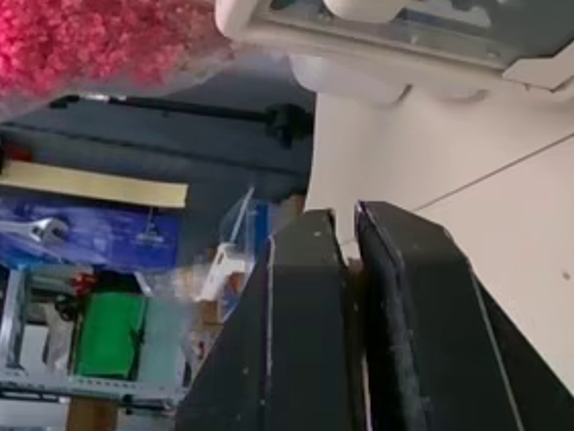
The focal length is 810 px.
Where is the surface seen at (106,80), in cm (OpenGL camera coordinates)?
(-11.0, 8.4, -49.4)

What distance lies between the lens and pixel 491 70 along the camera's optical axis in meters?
0.344

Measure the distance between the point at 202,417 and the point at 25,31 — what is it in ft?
1.347

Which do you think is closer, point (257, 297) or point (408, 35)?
point (257, 297)

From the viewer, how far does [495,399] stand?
0.065 metres

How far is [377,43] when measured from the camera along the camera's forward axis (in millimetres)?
337

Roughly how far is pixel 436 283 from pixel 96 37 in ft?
1.393

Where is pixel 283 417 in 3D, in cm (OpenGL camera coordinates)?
(0.0, -1.5, -6.3)

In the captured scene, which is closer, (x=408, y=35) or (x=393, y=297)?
(x=393, y=297)

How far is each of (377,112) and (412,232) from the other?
67.6 cm

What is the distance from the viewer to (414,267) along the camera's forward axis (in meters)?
0.077

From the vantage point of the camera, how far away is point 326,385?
0.215 feet

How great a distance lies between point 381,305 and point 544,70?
0.293m

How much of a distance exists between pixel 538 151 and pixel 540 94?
0.379ft

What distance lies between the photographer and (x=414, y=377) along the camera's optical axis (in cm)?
6.7

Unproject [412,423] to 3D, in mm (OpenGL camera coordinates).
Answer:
(10, -17, -66)

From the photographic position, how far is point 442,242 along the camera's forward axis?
0.267 feet

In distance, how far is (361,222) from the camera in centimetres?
9.2

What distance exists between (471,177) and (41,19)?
28.8cm

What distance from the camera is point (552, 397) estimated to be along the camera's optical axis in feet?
0.218
